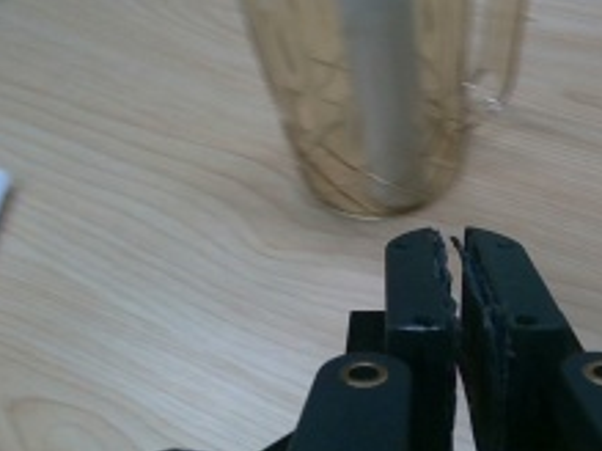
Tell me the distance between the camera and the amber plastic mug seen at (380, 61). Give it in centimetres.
18.2
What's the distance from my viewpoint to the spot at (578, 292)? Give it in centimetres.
19.3
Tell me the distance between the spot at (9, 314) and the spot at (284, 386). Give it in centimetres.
11.7
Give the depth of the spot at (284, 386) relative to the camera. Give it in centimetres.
19.8
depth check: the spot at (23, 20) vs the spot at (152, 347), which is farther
spot at (23, 20)
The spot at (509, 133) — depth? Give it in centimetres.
25.0
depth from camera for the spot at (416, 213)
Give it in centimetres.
23.3
